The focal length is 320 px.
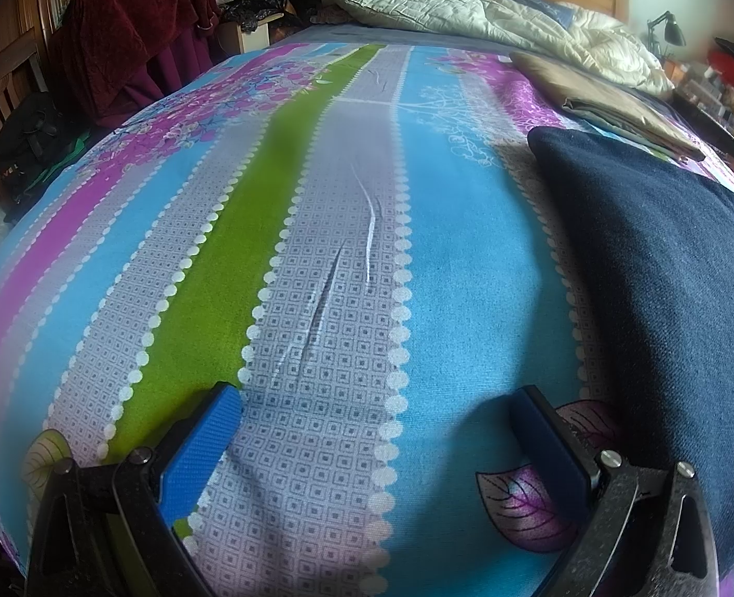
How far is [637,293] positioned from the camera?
0.313ft

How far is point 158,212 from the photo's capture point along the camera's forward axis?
0.533ft

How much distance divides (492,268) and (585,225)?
6.0cm

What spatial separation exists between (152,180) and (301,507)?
0.232 m

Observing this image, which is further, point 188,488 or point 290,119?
point 290,119

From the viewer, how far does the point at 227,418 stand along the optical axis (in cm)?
8.7

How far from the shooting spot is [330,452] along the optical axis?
0.089 metres

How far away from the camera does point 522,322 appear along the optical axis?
116mm

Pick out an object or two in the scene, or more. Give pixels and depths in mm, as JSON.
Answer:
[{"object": "bed sheet", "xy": [323, 221], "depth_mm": 151}]

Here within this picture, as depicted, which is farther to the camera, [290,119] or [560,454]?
[290,119]

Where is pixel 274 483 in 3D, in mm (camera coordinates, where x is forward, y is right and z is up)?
(83, -28, -56)

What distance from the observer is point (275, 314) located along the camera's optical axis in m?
0.119

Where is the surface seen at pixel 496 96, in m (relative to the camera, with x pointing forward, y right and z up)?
(0.290, 0.146, 0.231)

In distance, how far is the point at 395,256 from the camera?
0.448 feet

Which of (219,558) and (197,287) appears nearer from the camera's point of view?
(219,558)

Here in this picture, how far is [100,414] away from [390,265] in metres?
0.139

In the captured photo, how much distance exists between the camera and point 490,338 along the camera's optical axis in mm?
113

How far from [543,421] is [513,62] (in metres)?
0.600
